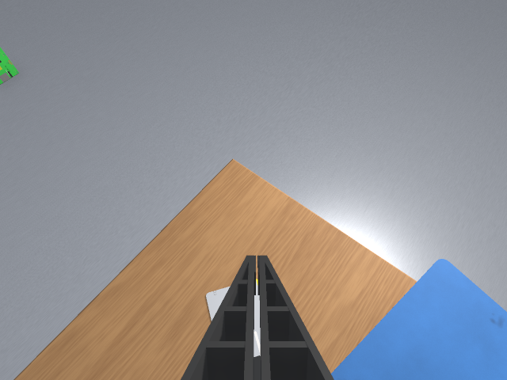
remaining TCP advance to the spot at x=63, y=340: 0.099 m.
jaws-to-spot at x=356, y=303 translation: Right: 0.098 m, then down: 0.126 m, then forward: 0.130 m.
wrist-cam gripper alignment to the spot at x=427, y=376: Right: 0.152 m, then down: 0.167 m.
shift to point the fingers at the spot at x=63, y=340: Left: 0.176 m, then down: 0.143 m.
remaining stroke from the gripper tips to the spot at x=427, y=376: 0.083 m.
